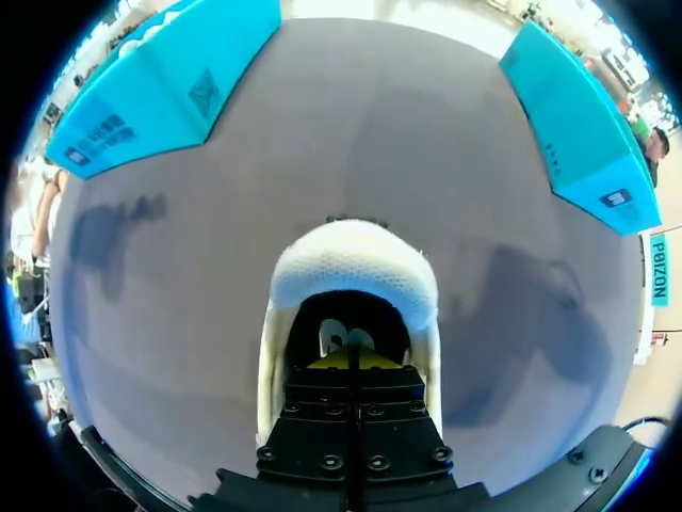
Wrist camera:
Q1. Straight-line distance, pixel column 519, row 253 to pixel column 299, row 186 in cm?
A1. 21.3 cm.

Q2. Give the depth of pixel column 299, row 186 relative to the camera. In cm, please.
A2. 17.0 cm.

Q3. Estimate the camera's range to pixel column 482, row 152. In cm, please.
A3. 19.0 cm.

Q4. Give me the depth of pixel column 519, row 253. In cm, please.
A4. 17.9 cm.

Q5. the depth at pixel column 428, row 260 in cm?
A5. 17.0 cm.

